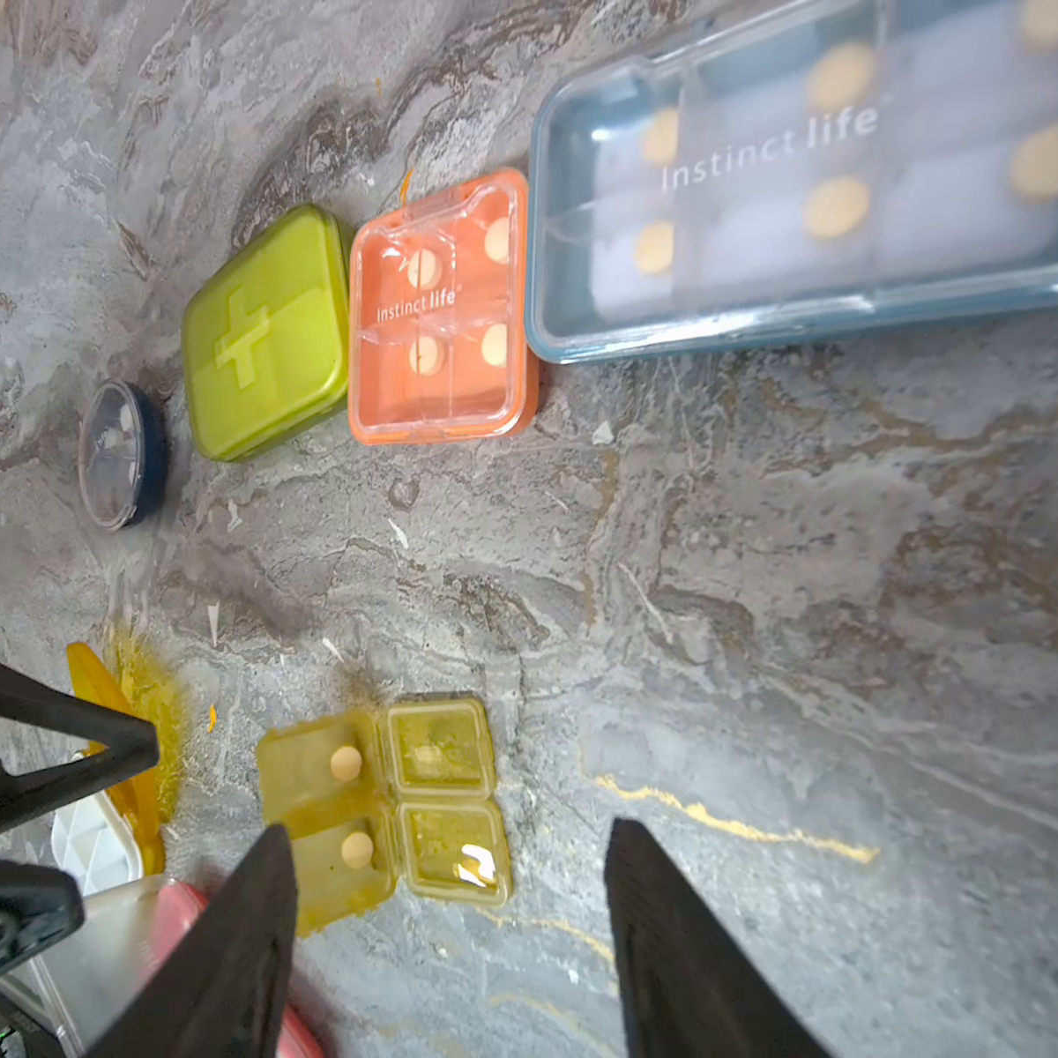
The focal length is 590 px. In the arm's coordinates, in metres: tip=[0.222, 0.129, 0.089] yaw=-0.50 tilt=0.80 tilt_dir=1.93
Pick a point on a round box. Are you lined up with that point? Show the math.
Round box: at (122, 453)
Going straight down, the gripper lands at: (647, 733)
Gap right in the picture ≈ -0.265 m
Gap up in the picture ≈ 0.087 m
Picture right, in the arm's axes = (cos(yaw), sin(yaw)) = (cos(-0.50), sin(-0.50)) = (0.878, -0.479)
Picture up, in the arm's axes = (-sin(yaw), cos(yaw)) = (0.479, 0.878)
Move = gap right · picture right + gap up · picture up = -0.265 · (0.878, -0.479) + 0.087 · (0.479, 0.878) = (-0.191, 0.203) m
New position = tip + move = (0.222, 0.129) + (-0.191, 0.203) = (0.031, 0.332) m
Length of the move = √((-0.191)² + 0.203²) = 0.279 m
Lined up (within 0.02 m)? 0.279 ≥ 0.02, so no
